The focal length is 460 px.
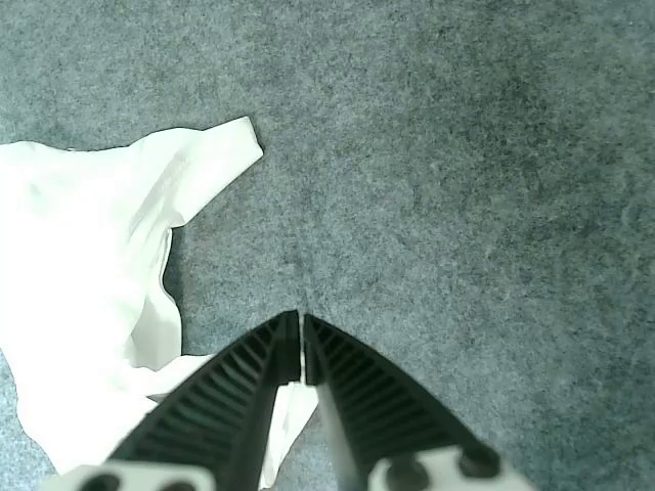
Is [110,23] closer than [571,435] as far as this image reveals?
No

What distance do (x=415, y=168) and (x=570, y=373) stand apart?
0.142 metres

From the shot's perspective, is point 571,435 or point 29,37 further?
point 29,37

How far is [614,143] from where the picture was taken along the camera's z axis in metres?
0.245

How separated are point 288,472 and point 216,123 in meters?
0.222

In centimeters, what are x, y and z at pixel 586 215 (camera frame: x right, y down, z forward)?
(14.0, -1.7, 24.9)

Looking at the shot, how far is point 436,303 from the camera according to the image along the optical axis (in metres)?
0.266

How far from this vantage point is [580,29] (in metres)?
0.247

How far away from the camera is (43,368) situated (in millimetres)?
287

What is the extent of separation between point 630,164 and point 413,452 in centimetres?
23.2

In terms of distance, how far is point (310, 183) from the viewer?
278 mm

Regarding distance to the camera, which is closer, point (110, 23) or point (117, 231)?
point (117, 231)

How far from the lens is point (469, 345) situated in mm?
263

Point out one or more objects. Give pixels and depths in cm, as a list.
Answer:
- crumpled white shirt [82, 276]: 27.9 cm

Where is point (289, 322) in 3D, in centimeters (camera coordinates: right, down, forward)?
(-1.0, 2.1, 12.9)

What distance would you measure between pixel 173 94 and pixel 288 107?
0.077m

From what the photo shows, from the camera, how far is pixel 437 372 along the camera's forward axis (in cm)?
26.7

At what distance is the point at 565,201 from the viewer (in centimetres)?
25.1
